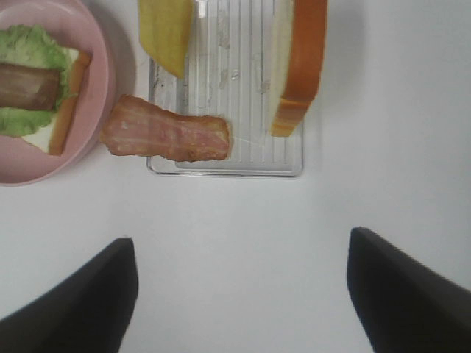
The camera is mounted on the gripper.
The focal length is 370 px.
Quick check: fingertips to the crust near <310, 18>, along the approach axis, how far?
12.8 centimeters.

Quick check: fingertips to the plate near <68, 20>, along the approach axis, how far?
30.1 centimeters.

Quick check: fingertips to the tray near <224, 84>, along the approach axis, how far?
25.3 centimeters.

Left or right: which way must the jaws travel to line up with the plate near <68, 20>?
Left.

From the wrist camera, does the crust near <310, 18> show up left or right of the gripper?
Right.

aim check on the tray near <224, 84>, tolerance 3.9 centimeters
Yep.

